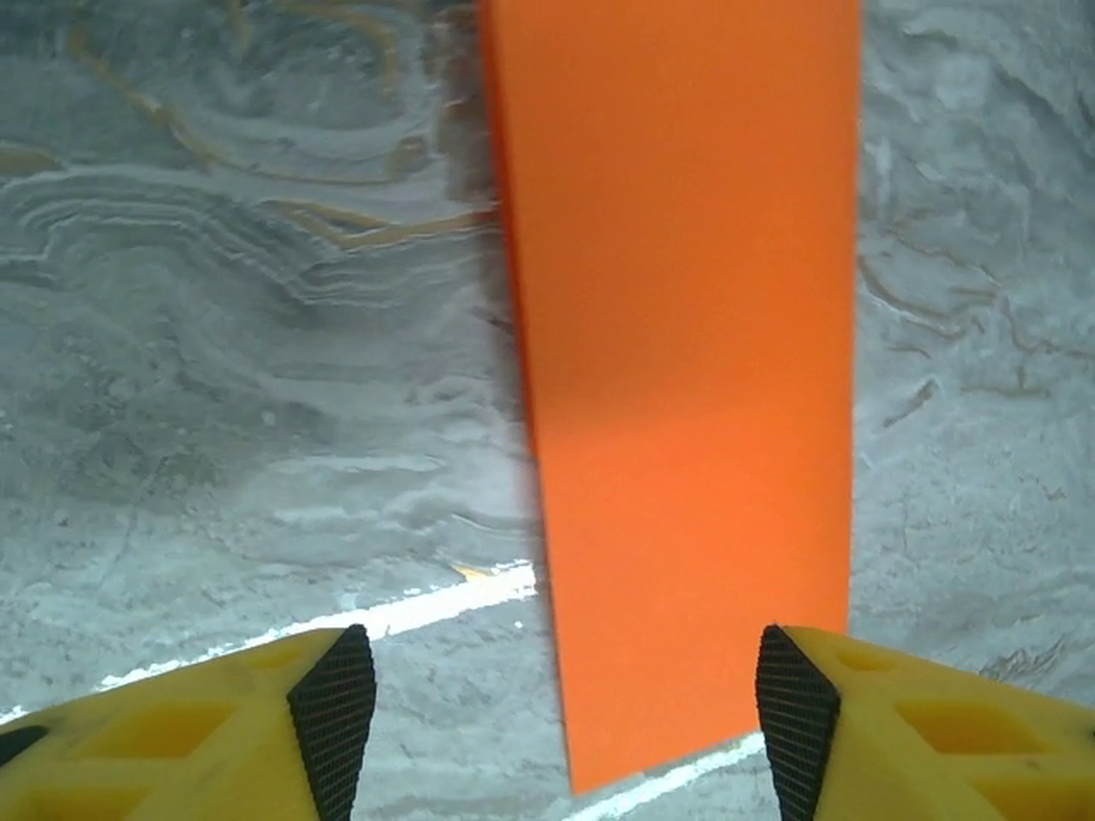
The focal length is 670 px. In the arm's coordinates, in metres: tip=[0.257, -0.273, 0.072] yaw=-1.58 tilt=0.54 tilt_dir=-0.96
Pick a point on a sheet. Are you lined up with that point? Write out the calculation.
Sheet: at (685, 344)
Spot straight below the gripper: (446, 538)
Gap right in the picture ≈ 0.057 m
Gap up in the picture ≈ 0.041 m
Picture right, in the arm's axes = (cos(yaw), sin(yaw)) = (cos(-1.58), sin(-1.58)) = (-0.009, -1.000)
Picture up, in the arm's axes = (-sin(yaw), cos(yaw)) = (1.000, -0.009)
Move = gap right × picture right + gap up × picture up = 0.057 × (-0.009, -1.000) + 0.041 × (1.000, -0.009) = (0.040, -0.057) m
Goal = tip + move = (0.257, -0.273) + (0.040, -0.057) = (0.297, -0.330) m
Length of the move = √(0.040² + (-0.057)²) = 0.070 m
Lined up (within 0.02 m)? 0.070 ≥ 0.02, so no
